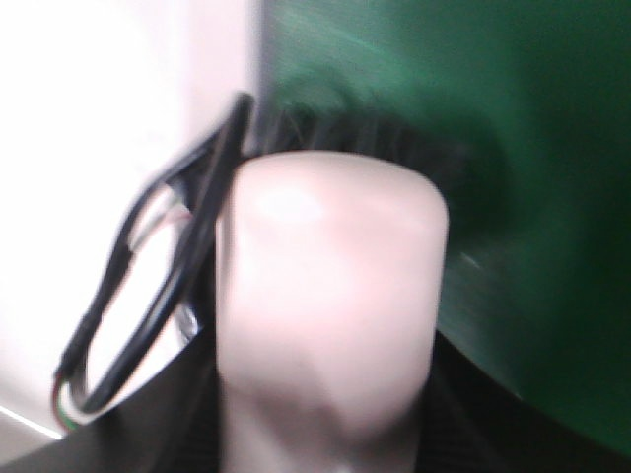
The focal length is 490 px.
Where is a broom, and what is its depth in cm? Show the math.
Location: (360, 140)
Edges: (263, 122), (466, 165)
Size in pixels = √((466 − 263)² + (165 − 122)²) = 208 px
Physical size ≈ 7.0 cm
Distance from the camera = focal length × physical size / size in pixels = 490 × 7.0 / 208 = 16.5 cm
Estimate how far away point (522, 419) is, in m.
0.075
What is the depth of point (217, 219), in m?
0.099
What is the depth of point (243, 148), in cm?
10.7
